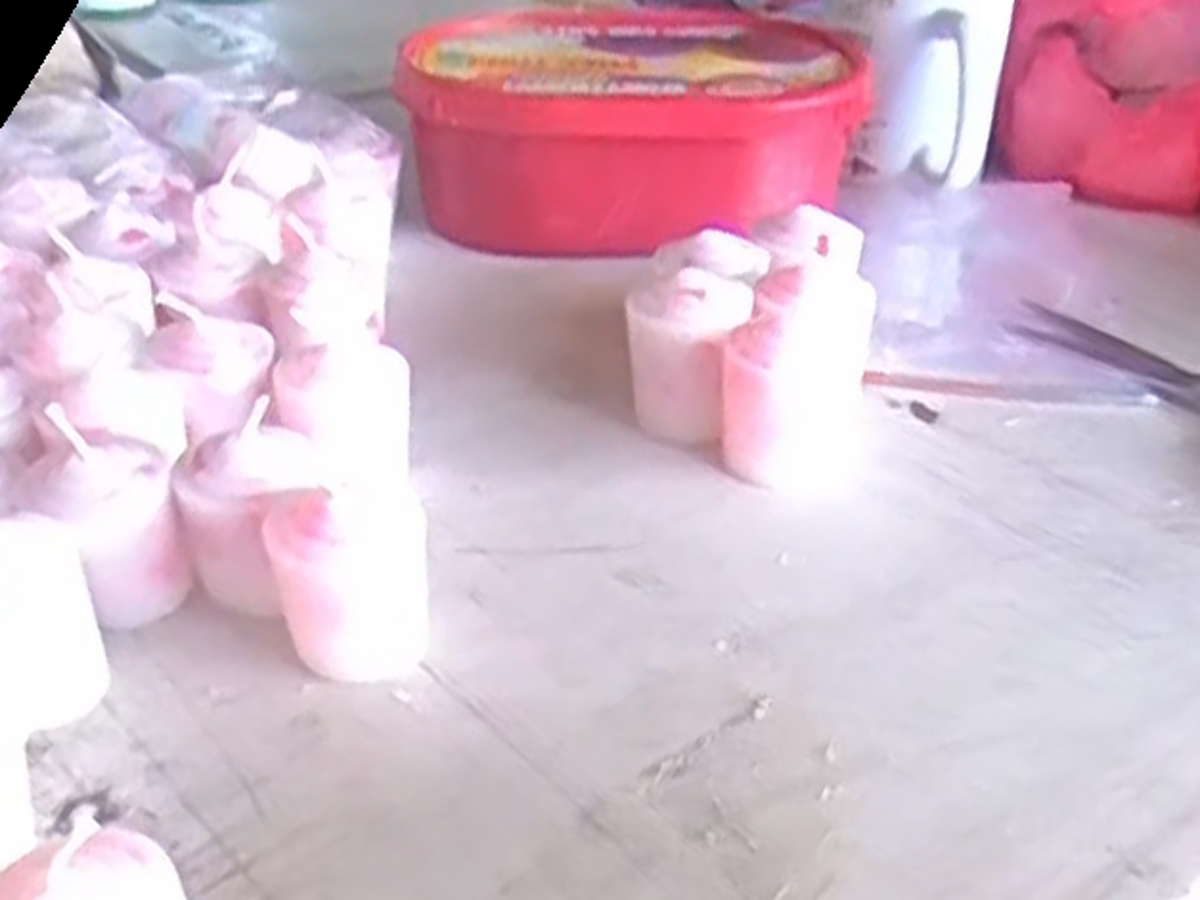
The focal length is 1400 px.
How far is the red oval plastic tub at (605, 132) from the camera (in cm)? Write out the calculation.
Endpoints: (394, 91), (871, 91)
Actual span ≈ 20.6 cm
Apparent span = 871 - 394 = 477 px
Distance = focal length * actual span / apparent span = 1400 * 20.6 / 477 = 60.5 cm
